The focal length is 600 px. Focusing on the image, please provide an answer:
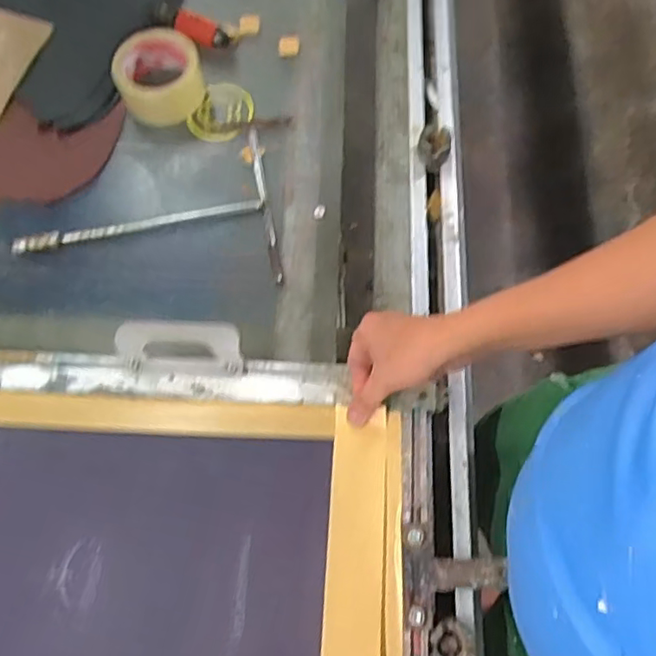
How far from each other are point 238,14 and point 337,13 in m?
0.12

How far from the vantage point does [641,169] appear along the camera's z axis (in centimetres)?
154.4

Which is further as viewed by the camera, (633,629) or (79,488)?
(79,488)

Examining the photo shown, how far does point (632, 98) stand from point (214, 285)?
55.92 inches

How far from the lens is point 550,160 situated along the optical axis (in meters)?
1.58

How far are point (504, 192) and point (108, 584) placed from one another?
1355mm

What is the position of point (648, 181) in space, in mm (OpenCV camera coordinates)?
(817, -374, 1535)

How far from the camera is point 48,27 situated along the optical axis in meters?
0.75

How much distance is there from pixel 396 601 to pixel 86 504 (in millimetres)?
298

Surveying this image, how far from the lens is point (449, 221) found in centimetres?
65.3

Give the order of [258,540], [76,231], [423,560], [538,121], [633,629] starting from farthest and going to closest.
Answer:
[538,121] > [76,231] > [258,540] > [423,560] > [633,629]

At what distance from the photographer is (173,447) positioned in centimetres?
58.2

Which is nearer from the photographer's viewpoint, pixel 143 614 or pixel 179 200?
pixel 143 614

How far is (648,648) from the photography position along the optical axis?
263 mm

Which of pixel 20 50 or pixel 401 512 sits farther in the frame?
pixel 20 50

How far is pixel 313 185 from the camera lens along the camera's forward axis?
70.3 cm

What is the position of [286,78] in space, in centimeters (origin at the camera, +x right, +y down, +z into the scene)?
(-5.1, -30.7, 74.2)

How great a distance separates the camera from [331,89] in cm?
73.0

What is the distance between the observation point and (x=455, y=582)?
491 mm

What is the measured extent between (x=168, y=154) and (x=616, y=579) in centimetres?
62.4

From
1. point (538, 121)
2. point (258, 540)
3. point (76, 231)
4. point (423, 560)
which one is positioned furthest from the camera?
point (538, 121)

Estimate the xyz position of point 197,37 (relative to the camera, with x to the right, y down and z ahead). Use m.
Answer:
(-0.160, -0.356, 0.738)

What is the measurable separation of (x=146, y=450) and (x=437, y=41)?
0.60m
